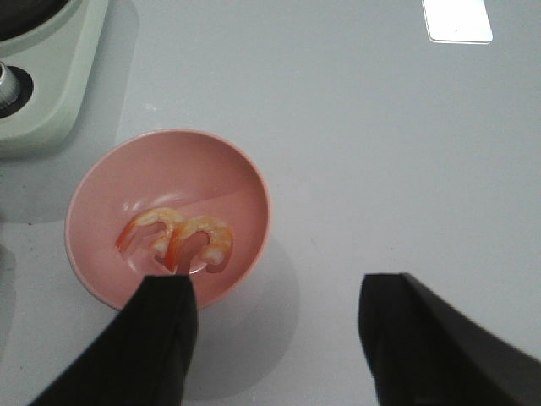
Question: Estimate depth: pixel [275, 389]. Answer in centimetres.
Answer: 29.0

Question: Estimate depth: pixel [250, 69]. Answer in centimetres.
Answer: 41.2

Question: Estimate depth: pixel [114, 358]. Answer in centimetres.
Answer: 8.1

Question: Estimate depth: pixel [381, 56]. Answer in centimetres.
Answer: 42.4

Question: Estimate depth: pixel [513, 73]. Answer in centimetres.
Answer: 41.9

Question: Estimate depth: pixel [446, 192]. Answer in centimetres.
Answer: 35.9

